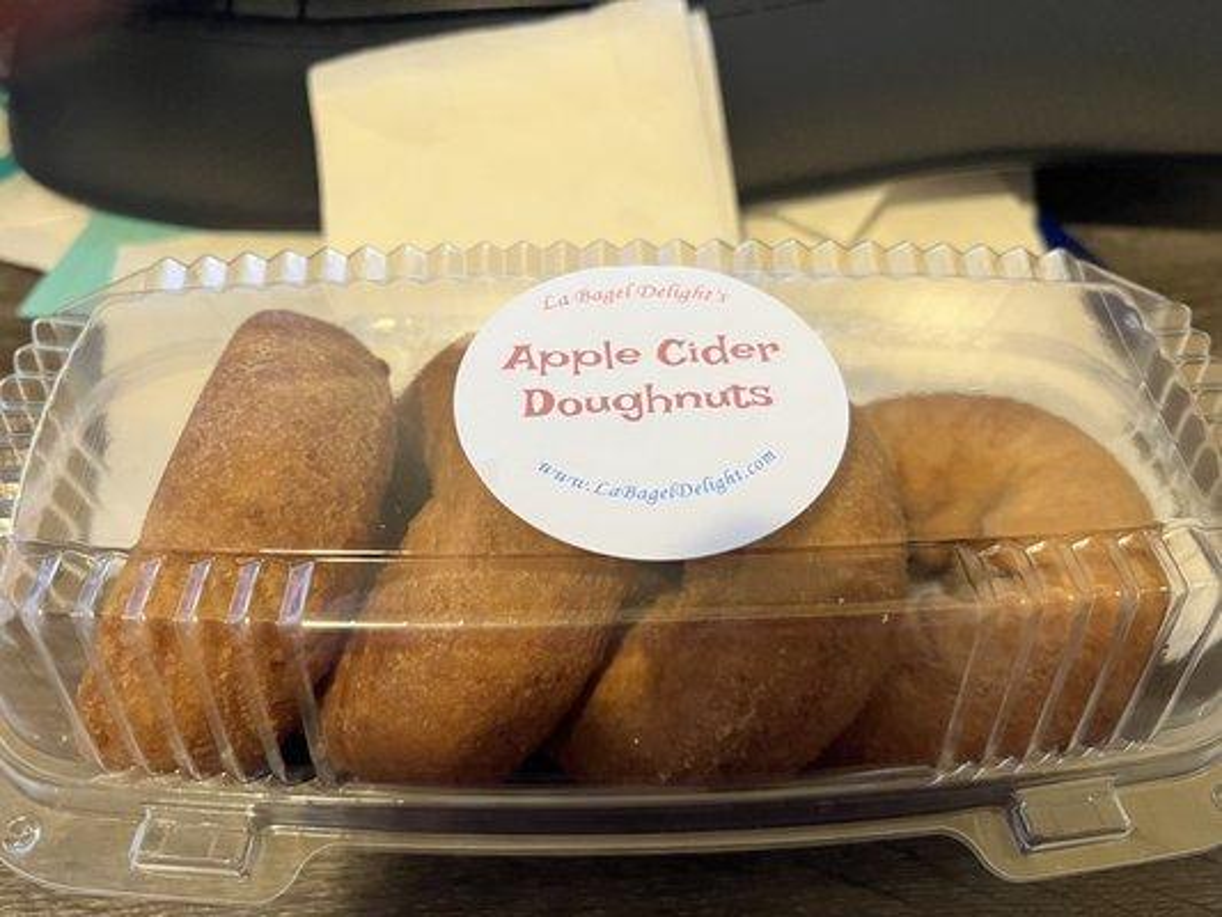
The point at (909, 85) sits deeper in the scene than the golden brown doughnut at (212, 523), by fourteen centimetres.
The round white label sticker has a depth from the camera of thirty-five centimetres.
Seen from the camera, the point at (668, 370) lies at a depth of thirty-six centimetres.
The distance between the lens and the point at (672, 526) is thirty-three centimetres.
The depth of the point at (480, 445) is thirty-four centimetres.
